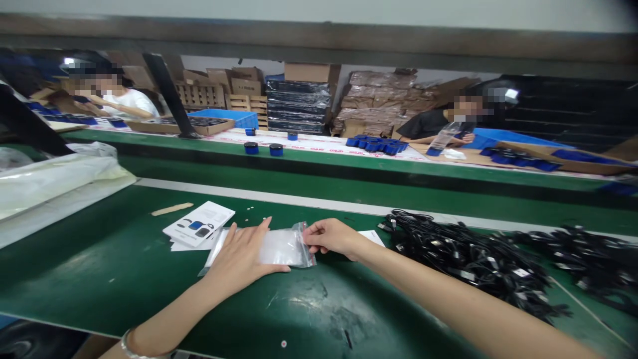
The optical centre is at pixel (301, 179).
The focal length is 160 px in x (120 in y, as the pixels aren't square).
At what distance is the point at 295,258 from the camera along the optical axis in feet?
0.865

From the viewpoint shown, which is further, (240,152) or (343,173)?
(240,152)

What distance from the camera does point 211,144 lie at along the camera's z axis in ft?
2.548

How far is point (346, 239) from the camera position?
0.719 ft

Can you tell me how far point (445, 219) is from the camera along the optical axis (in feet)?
1.312

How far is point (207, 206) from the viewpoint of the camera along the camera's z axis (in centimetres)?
34.2

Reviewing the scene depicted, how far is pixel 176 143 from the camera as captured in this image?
76.9cm

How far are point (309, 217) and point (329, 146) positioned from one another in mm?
569

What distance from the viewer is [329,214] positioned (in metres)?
0.392

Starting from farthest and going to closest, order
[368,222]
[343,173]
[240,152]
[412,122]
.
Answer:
[412,122]
[240,152]
[343,173]
[368,222]

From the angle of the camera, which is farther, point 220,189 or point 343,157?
point 343,157

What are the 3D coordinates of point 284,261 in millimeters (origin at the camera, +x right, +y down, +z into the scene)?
(-28, 181, 258)

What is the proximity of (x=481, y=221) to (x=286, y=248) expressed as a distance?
51.8 centimetres

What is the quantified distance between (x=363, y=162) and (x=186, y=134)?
0.885m

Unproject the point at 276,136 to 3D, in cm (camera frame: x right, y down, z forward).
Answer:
(-14.5, -33.8, 92.4)

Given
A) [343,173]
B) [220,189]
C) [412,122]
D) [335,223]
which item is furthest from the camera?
[412,122]

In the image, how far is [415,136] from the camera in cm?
109.2

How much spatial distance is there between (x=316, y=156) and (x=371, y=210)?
424 mm

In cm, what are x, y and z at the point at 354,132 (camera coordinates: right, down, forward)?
(98.2, -113.7, 288.5)

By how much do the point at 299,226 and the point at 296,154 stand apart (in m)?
0.503

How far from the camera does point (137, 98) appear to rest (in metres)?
1.055

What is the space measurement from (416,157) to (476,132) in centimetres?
89.6

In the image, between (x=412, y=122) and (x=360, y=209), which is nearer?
(x=360, y=209)
